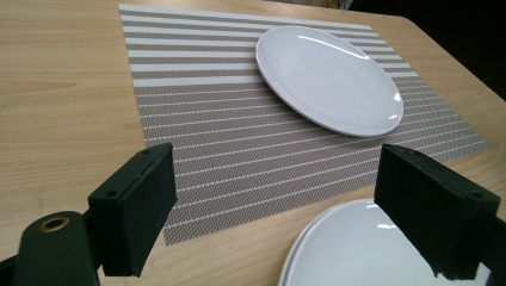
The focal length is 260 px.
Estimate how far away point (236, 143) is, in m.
0.240
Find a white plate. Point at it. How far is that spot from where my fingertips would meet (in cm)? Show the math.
Where the fingertips would meet: at (275, 160), depth ≈ 11.4 cm
White plate: at (327, 80), depth ≈ 34.0 cm
Ahead = object depth − fingertip depth = 34.0 − 11.4 = 22.6 cm
Right of the fingertips ≈ 8.8 cm
Down from the fingertips ≈ -9.0 cm
Distance = √(ahead² + right² + down²) = √(22.6² + 8.8² + (-9.0)²) = 25.9 cm
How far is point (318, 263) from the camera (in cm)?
17.7
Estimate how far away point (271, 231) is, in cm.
19.9
